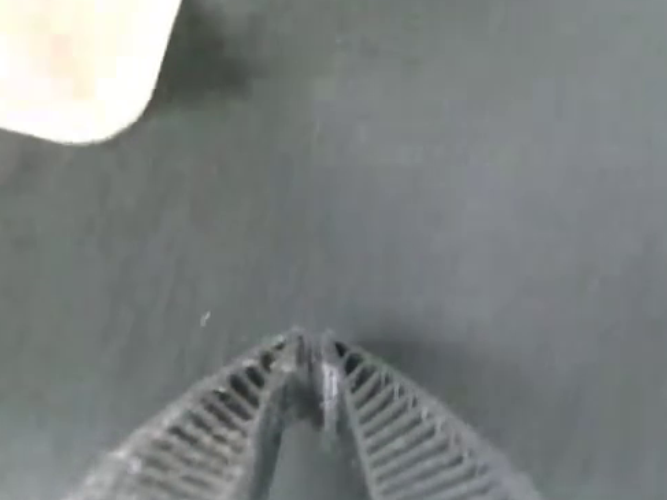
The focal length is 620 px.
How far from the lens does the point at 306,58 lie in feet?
0.57

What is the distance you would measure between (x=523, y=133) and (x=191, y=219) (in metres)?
0.10

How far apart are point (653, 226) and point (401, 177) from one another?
7.6 cm

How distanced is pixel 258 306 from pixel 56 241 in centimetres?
5.4

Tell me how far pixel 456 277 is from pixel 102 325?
0.308 feet

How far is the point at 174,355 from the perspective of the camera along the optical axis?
16.1cm

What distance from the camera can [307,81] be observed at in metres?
0.17

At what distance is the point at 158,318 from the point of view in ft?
0.53

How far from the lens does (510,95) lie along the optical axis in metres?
0.18

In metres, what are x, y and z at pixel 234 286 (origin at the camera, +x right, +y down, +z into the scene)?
(-0.026, 0.010, 0.164)

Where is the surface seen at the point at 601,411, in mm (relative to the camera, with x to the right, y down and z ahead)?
(74, 44, 170)

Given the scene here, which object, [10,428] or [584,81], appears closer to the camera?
[10,428]

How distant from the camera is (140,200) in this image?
0.539 feet

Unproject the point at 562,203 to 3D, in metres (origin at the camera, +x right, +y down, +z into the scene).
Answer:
(0.066, -0.013, 0.177)

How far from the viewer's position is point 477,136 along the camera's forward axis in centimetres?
17.7

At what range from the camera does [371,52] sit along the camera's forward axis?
0.579 ft

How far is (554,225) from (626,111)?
0.04m

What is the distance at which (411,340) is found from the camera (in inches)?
6.52

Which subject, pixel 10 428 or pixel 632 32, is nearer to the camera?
pixel 10 428

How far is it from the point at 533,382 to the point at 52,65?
14.9cm
